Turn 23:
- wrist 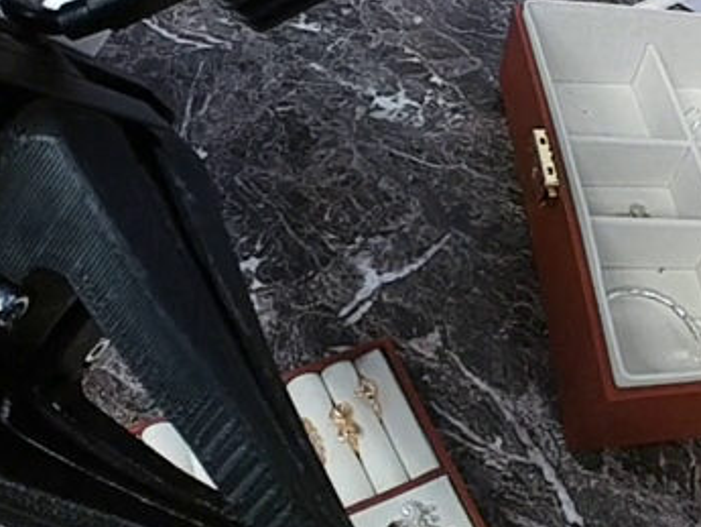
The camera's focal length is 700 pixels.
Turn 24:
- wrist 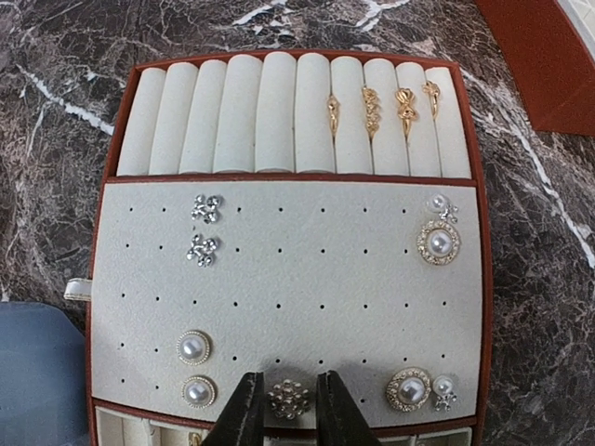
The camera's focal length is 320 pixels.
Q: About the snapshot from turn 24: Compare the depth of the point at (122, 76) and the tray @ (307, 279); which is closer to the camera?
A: The tray @ (307, 279)
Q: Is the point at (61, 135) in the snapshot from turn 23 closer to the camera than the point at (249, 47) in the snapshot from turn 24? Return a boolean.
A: True
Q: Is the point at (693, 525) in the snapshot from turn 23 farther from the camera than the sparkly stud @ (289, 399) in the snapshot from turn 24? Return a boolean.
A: True
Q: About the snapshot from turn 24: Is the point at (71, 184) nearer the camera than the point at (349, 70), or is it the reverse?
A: The point at (349, 70)
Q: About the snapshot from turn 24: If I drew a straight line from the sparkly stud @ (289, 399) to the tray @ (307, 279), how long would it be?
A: 4.1 cm
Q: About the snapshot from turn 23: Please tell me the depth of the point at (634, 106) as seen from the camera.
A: 38.4 cm
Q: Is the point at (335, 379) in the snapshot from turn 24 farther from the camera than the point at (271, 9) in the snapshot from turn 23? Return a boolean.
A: False
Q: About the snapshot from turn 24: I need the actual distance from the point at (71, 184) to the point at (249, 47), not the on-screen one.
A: 12.2 cm
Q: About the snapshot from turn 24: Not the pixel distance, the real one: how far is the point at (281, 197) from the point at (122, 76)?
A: 13.2 cm
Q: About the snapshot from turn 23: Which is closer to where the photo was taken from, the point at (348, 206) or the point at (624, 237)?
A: The point at (624, 237)
